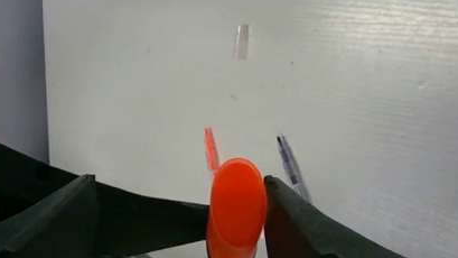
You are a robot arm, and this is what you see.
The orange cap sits 3.3 cm from the gripper's fingertips.
